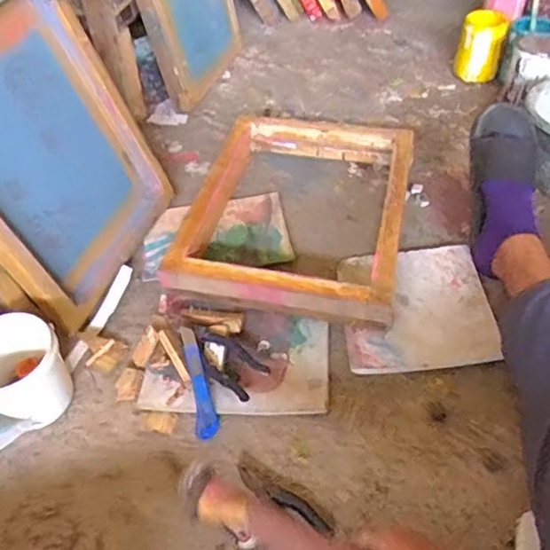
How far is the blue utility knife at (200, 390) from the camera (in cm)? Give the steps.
Opposite edges: (189, 328), (206, 440)
Physical span parallel to the image plane ≈ 16.5 cm
Apparent span = √((206 − 189)² + (440 − 328)²) = 113 px
Focal length ≈ 570 px
Distance = focal length × physical span ÷ apparent span = 570 × 16.5 ÷ 113 = 83.2 cm
